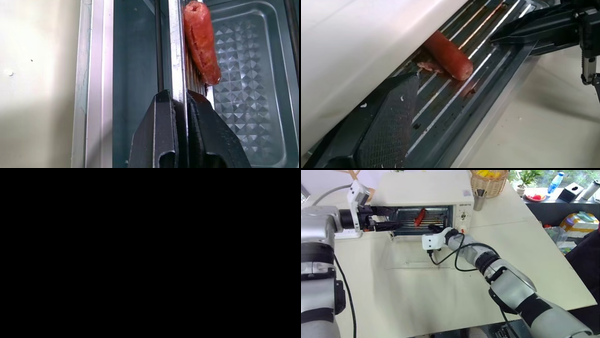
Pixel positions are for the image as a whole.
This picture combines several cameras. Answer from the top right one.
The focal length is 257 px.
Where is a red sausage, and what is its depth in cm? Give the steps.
Location: (447, 55)
Edge pixels: (440, 66), (458, 48)
Span in the image = √((458 − 440)² + (66 − 48)²) = 25 px
Actual span ≈ 2.1 cm
Distance = focal length × actual span ÷ span in the image = 257 × 2.1 ÷ 25 = 21.6 cm
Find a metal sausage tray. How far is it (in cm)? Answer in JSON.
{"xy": [464, 119], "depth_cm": 18.5}
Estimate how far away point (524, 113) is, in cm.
26.1
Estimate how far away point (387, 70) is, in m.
0.079
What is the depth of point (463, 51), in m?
0.225
